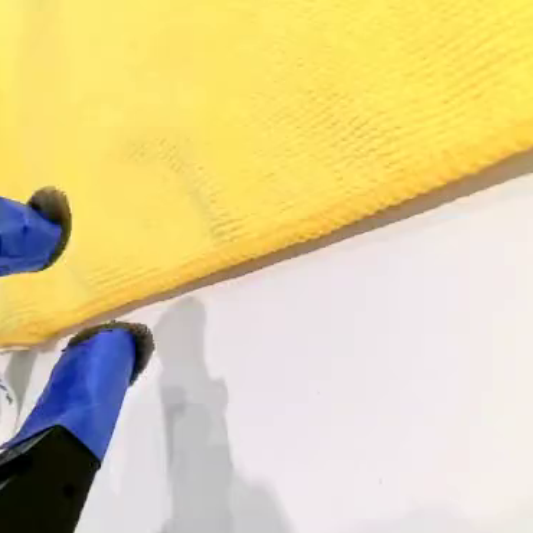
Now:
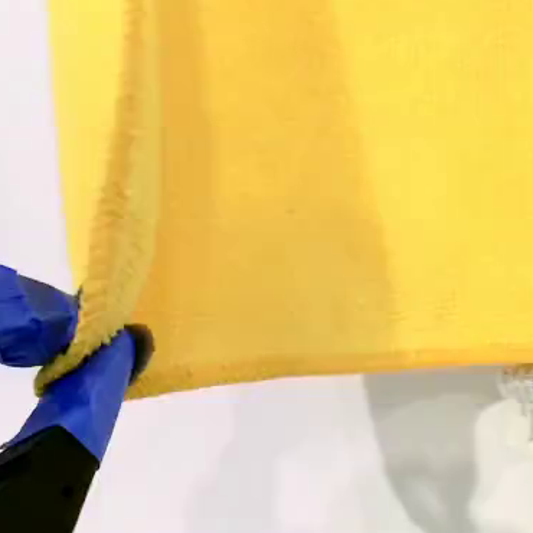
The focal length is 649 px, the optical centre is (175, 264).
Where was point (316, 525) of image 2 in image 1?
out of view
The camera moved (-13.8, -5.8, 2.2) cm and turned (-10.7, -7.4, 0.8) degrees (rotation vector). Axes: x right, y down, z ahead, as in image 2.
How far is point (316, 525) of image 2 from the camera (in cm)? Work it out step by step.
In image 1: out of view, so can't triangulate
Estimated depth: about 29.3 cm
